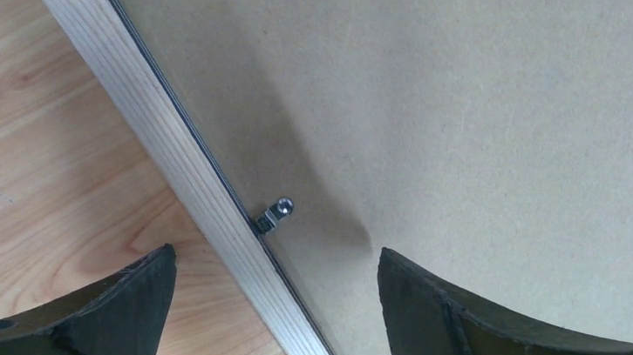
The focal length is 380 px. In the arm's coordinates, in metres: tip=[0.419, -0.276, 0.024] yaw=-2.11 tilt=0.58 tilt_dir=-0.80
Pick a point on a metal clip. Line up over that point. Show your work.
Metal clip: pixel (278, 211)
Where the gripper would land: (272, 248)
Error right in the image ≈ 0.001 m
Error up in the image ≈ 0.017 m
Image right, in the arm's axes = (cos(yaw), sin(yaw)) = (cos(-2.11), sin(-2.11)) = (-0.513, -0.858)
Image up, in the arm's axes = (-sin(yaw), cos(yaw)) = (0.858, -0.513)
Move = error right · image right + error up · image up = 0.001 · (-0.513, -0.858) + 0.017 · (0.858, -0.513) = (0.014, -0.010) m
Target = tip + move = (0.419, -0.276) + (0.014, -0.010) = (0.433, -0.286) m
Length of the move = √(0.014² + (-0.010)²) = 0.017 m
Lined up before moving (within 0.02 m)? 0.017 < 0.02, so yes
